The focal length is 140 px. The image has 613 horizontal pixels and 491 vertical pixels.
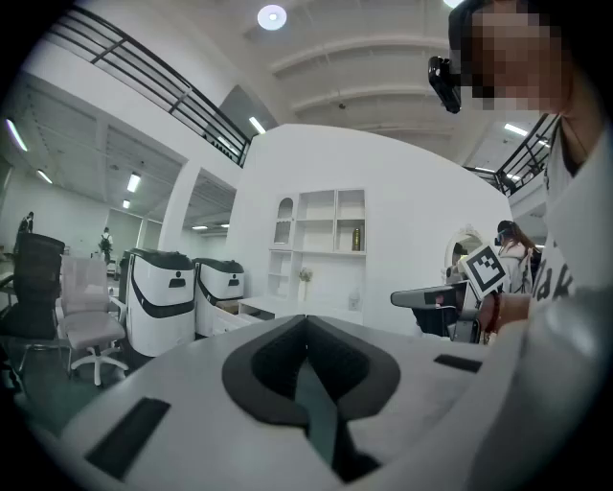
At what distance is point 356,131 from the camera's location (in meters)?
1.734

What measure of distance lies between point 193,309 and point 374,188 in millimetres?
2290

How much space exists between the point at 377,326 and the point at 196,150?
3197mm

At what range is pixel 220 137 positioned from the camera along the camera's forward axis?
6.907 feet

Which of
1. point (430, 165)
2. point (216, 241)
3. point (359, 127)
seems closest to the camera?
point (430, 165)

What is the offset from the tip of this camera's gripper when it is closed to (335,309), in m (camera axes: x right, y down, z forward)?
(0.268, 0.536, 1.149)

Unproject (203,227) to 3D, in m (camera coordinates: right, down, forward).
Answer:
(-4.493, -0.783, 5.569)

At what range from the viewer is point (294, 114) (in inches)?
158.57

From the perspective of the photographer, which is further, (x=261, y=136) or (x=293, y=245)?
(x=261, y=136)

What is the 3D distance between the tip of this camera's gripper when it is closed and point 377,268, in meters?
1.429

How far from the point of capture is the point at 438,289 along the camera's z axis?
6.94 inches

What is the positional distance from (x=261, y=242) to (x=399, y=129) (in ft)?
18.038

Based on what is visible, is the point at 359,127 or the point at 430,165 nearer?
the point at 430,165

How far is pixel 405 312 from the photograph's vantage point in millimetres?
1149

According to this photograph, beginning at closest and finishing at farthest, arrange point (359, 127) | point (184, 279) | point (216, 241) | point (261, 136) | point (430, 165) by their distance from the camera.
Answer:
point (184, 279) → point (430, 165) → point (261, 136) → point (359, 127) → point (216, 241)

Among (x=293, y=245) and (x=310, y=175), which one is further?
(x=310, y=175)

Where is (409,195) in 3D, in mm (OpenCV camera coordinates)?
(1134, -553, 1341)

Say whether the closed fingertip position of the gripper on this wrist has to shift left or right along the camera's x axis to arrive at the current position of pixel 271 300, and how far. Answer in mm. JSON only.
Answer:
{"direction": "left", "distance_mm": 337}

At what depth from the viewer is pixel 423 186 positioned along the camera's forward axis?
129.1 centimetres

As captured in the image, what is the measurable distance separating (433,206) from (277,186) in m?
2.012

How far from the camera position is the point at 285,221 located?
1.527 m

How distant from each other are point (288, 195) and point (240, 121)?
4.488m

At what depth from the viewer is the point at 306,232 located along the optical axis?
5.588 feet

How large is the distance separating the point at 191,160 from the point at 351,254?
2.428m

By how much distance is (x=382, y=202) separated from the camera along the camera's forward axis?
1.442m

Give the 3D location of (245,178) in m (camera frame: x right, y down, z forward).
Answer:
(-1.098, -1.219, 2.395)

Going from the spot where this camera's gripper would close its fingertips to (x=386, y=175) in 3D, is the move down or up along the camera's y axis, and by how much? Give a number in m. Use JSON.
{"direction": "up", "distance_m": 0.870}
